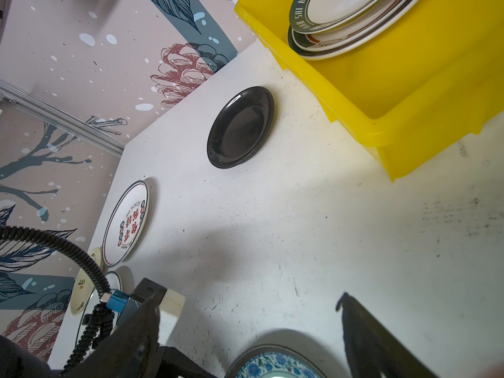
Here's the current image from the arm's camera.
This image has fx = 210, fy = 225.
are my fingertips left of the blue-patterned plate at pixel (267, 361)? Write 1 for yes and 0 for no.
1
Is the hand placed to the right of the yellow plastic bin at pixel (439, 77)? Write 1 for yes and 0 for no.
0
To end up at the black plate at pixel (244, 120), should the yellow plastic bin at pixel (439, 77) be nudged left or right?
left
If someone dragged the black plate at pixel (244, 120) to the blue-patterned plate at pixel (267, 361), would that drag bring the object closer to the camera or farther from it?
closer
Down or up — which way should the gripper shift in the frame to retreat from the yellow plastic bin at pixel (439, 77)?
down
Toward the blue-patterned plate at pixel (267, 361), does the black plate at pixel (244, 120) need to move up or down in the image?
down
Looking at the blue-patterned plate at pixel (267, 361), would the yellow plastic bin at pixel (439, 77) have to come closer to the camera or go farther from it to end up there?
farther
